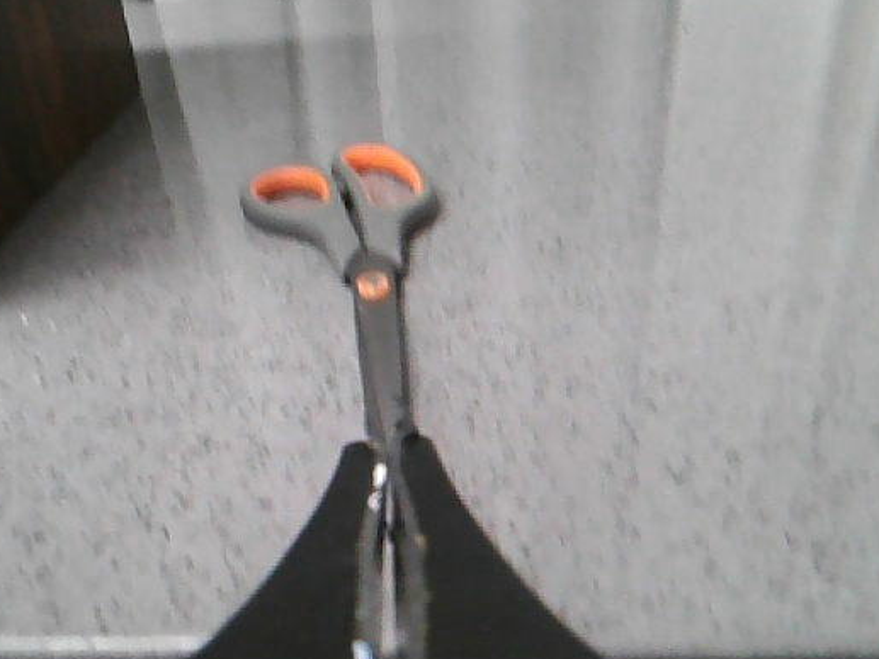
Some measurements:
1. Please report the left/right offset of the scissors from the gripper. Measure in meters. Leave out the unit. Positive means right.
0.001
